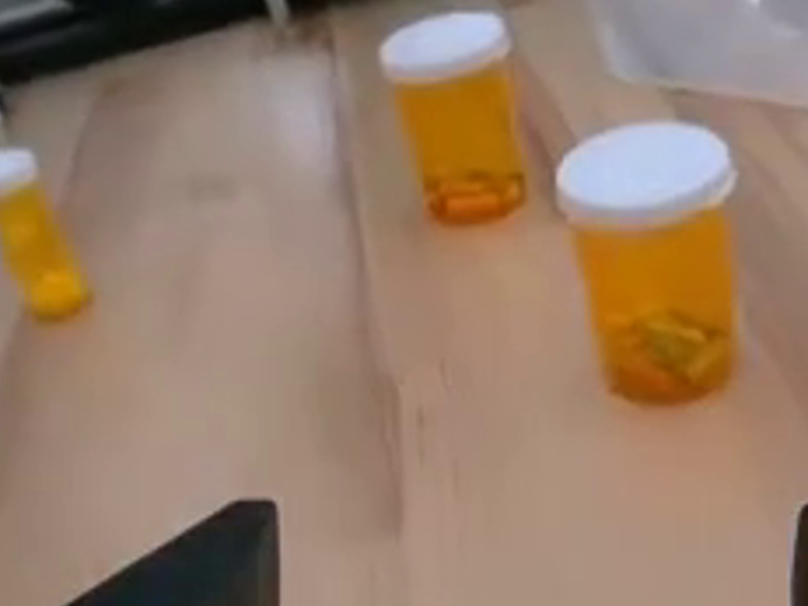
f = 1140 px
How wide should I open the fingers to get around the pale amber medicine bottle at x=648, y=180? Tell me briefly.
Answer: It's about 3.9 cm across.
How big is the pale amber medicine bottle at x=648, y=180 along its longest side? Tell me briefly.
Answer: Maybe 7.5 cm.
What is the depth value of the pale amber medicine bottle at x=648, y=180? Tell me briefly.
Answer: Its depth is about 28.5 cm.
